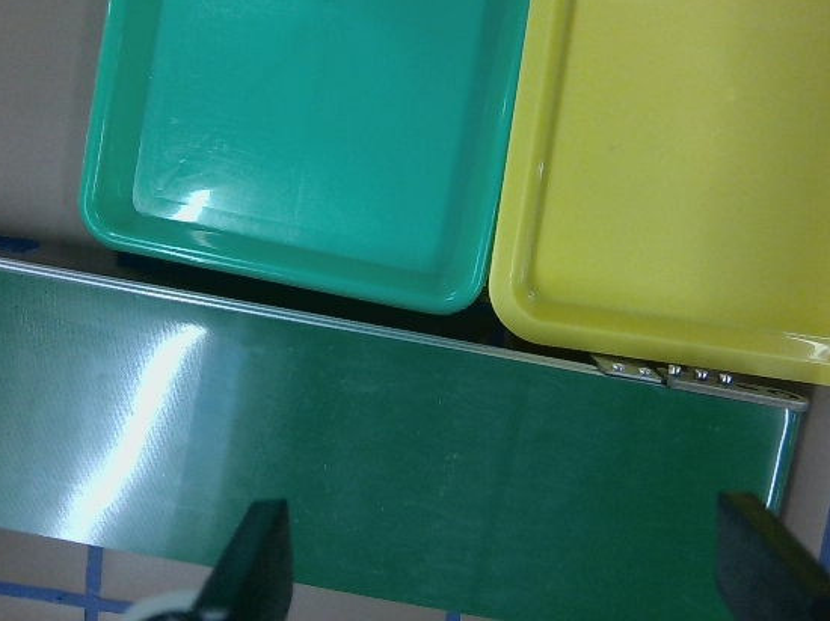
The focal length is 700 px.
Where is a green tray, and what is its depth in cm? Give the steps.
Location: (308, 70)
Opposite edges: (103, 46), (512, 108)
Size in pixels = sqrt((512 - 103)**2 + (108 - 46)**2) = 414 px
True size ~ 24.5 cm
Distance = focal length * true size / size in pixels = 700 * 24.5 / 414 = 41.4 cm
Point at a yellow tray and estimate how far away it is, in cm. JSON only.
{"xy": [713, 202], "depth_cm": 43.7}
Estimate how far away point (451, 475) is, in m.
0.388
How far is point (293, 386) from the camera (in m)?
0.386
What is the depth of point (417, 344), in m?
0.382
